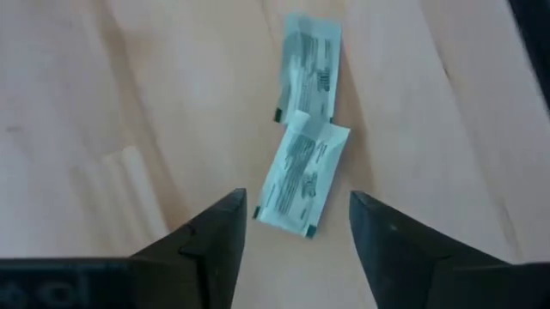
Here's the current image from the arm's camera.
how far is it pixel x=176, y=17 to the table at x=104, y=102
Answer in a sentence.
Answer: It's about 0.061 meters.
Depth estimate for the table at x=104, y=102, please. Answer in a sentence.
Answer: It's about 0.150 meters away.
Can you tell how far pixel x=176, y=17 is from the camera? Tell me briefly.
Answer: About 0.154 meters from the camera.
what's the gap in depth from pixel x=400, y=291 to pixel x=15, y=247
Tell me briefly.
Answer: 0.069 meters, approximately.
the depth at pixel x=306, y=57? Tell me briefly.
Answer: Looks like 0.157 meters.
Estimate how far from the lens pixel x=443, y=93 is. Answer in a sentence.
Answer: It's roughly 0.162 meters from the lens.
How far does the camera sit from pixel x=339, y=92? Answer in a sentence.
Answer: That's 0.158 meters.
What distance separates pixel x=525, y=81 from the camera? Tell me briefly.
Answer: Looks like 0.165 meters.
